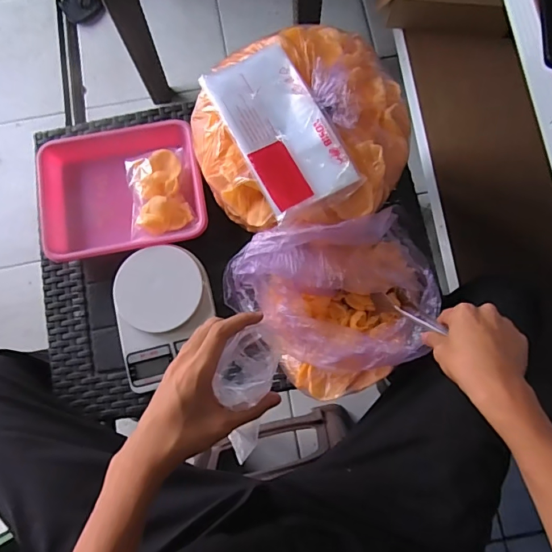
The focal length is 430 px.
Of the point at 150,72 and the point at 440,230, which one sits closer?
the point at 440,230

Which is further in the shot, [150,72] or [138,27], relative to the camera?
[150,72]

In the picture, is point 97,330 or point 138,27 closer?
point 97,330

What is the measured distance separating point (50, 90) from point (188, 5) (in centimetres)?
44.2

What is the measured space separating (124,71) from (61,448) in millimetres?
1034

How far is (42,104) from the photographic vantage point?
1147 millimetres

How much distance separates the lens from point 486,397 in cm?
37.5

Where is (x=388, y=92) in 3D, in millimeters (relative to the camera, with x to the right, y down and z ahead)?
(140, -230, 543)

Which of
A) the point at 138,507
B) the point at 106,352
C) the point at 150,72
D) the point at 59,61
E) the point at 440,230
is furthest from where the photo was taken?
the point at 59,61

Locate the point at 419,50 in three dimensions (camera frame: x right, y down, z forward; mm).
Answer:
(304, -479, 922)

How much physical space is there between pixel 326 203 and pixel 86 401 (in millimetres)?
406

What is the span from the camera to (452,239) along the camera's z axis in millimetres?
855

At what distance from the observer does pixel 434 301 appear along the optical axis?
517 mm

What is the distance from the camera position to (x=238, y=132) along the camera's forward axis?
0.509 m

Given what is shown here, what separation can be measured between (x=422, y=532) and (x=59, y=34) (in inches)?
54.98

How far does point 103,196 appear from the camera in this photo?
0.628 metres

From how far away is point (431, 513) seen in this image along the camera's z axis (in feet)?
1.355

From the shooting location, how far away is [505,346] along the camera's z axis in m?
0.395

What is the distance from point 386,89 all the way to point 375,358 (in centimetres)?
33.3

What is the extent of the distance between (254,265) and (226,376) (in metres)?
0.149

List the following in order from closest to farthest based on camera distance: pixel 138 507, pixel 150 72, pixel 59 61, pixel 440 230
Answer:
pixel 138 507, pixel 440 230, pixel 150 72, pixel 59 61

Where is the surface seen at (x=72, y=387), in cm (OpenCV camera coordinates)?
(-27.2, 15.0, 58.2)

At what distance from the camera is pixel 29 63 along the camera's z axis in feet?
3.908
